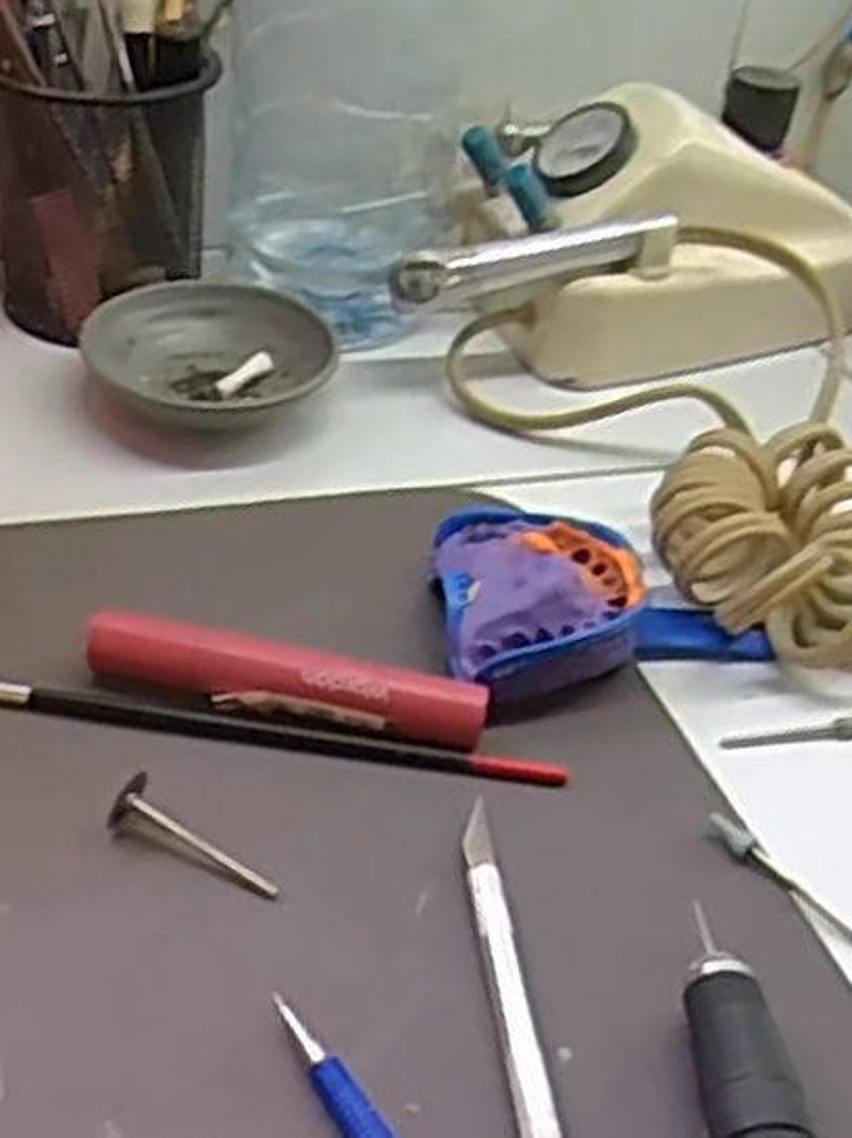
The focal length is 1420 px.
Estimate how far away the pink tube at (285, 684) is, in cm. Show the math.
Edge pixels: (84, 637), (485, 721)
Real span ≈ 10.8 cm
Apparent span = √((485 - 84)² + (721 - 637)²) = 410 px
Distance from the camera = focal length · real span / apparent span = 1420 · 10.8 / 410 = 37.4 cm
